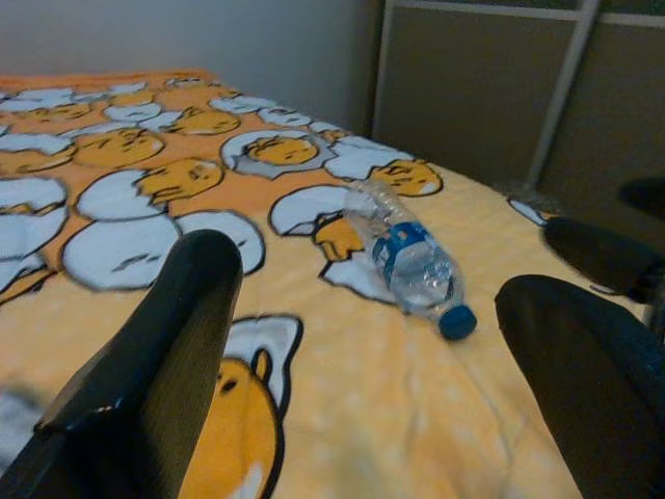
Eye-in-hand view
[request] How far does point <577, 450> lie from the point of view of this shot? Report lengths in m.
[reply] 0.077 m.
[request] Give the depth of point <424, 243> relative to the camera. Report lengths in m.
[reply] 0.379 m.
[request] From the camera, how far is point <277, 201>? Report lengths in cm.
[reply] 52.7 cm.
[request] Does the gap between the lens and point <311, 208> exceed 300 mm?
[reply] Yes.
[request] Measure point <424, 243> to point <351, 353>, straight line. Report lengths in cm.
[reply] 12.2 cm.
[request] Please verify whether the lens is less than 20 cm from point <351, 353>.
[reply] No.
